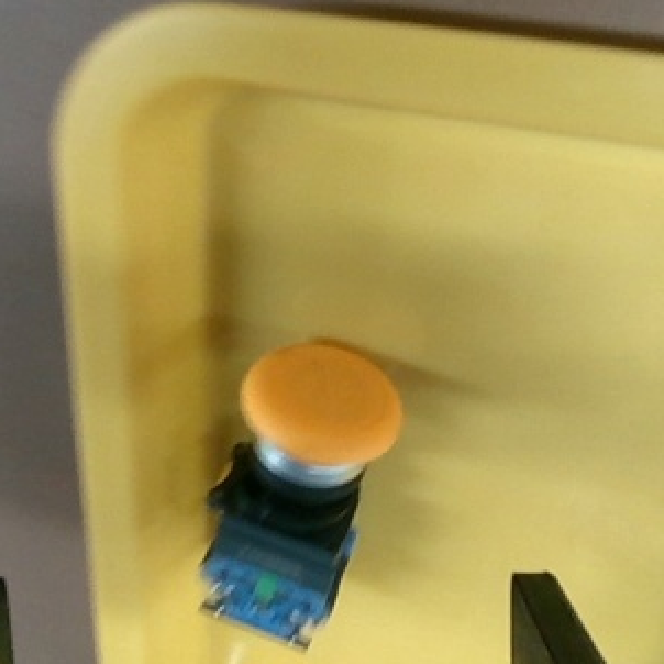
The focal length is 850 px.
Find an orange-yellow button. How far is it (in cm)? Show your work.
Position in the image: (315, 399)
Opposite edges: (242, 404), (401, 404)
Size in pixels = 401 - 242 = 159 px
True size ≈ 4.0 cm
Distance = focal length × true size / size in pixels = 850 × 4.0 / 159 = 21.4 cm
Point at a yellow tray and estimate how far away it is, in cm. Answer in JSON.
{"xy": [660, 293], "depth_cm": 19.5}
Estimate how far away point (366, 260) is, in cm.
21.2
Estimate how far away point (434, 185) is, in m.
0.198
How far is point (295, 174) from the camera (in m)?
0.206
